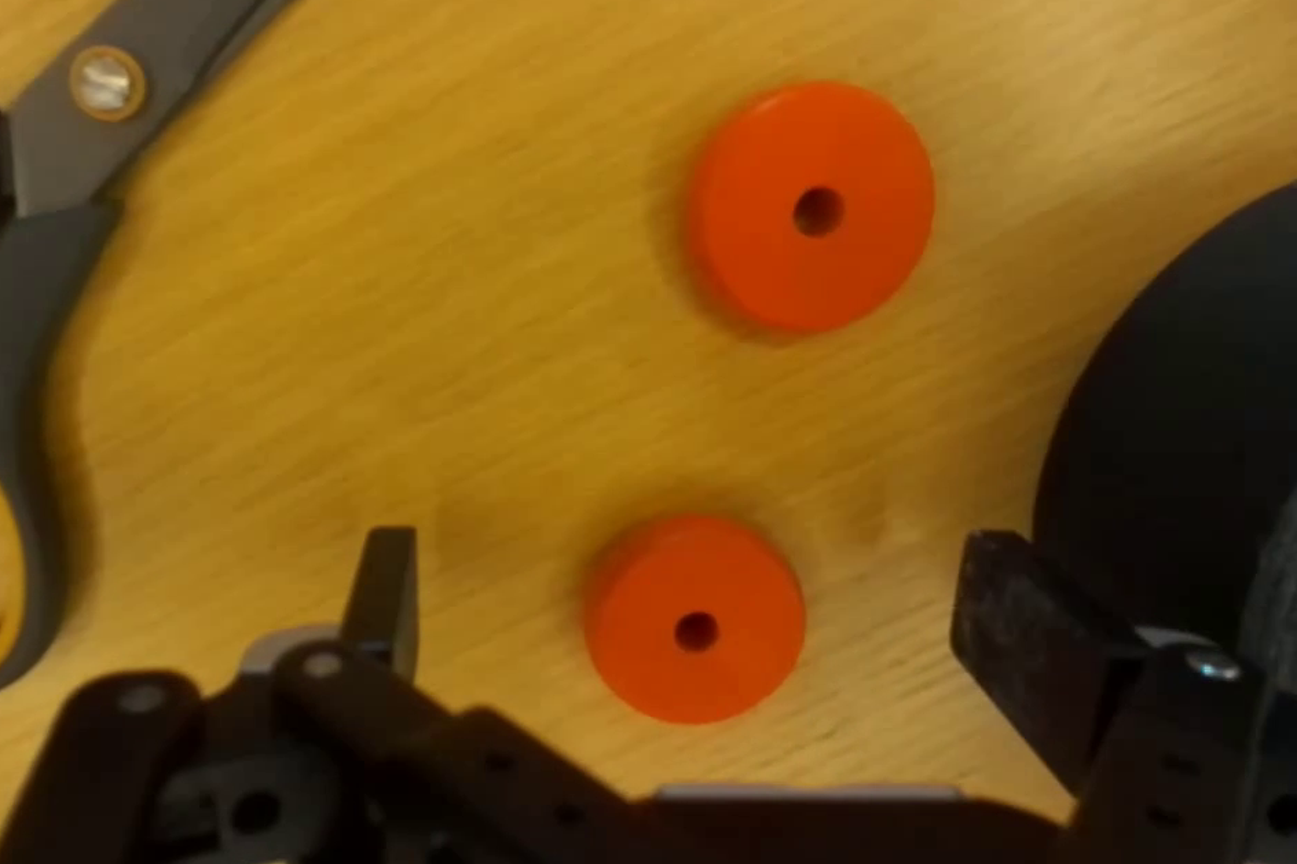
Quick check: width of the orange disc seen at (810,211) in cm? Digits only. Answer: 3.6
What's the 3D distance the orange disc seen at (810,211) to the black tape roll seen at (1208,479) in cm? Digits only. Answer: 6.6
